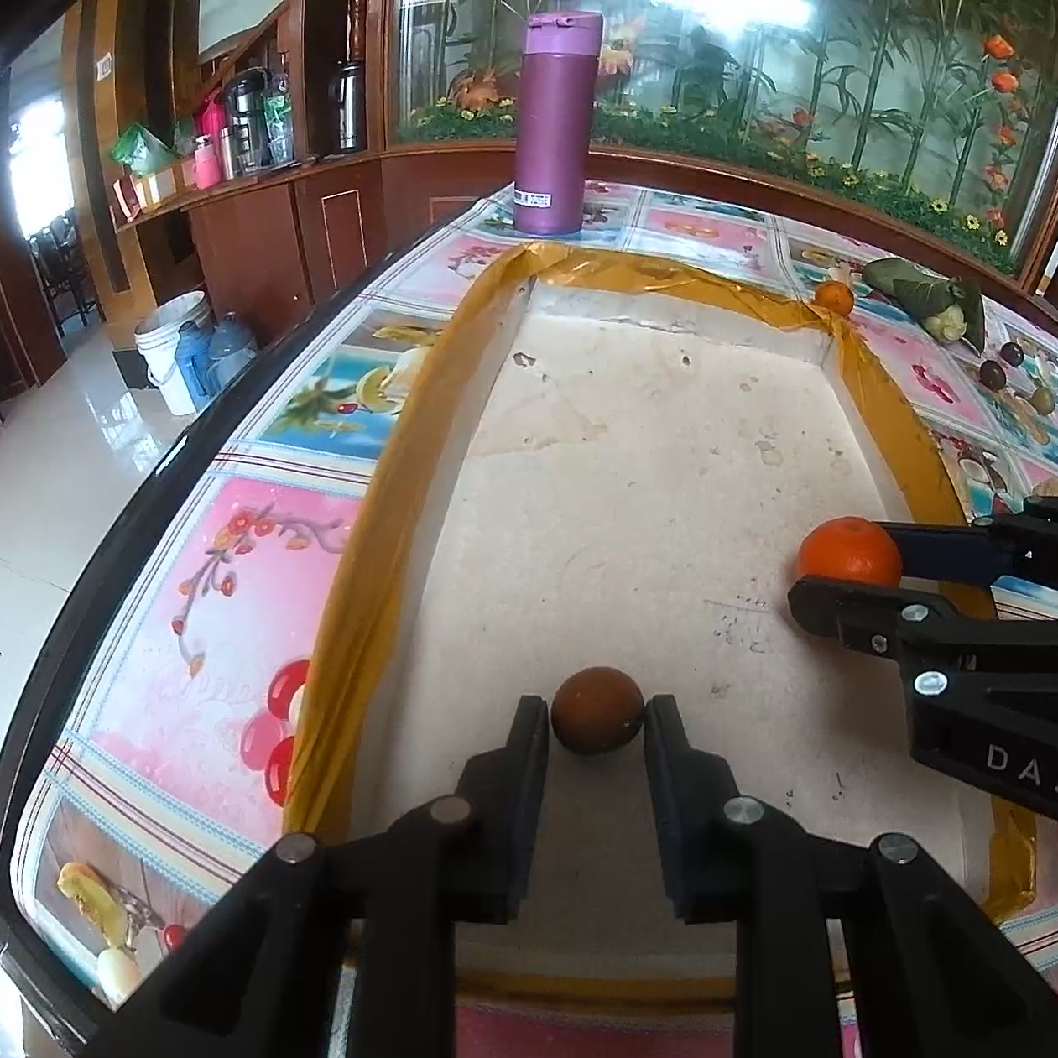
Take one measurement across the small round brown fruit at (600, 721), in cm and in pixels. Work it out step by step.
Physical size: about 2.1 cm
Endpoints: (587, 667), (608, 751)
Apparent size = sqrt((608 - 587)^2 + (751 - 667)^2) = 87 px
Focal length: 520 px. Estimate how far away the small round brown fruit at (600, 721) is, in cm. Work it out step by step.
Depth = focal length * physical size / apparent size = 520 * 2.1 / 87 = 12.6 cm
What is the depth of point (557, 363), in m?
0.230
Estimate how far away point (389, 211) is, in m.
1.031
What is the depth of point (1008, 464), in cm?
24.8
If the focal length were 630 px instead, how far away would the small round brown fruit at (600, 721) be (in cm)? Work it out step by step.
Depth = focal length * physical size / apparent size = 630 * 2.1 / 87 = 15.2 cm
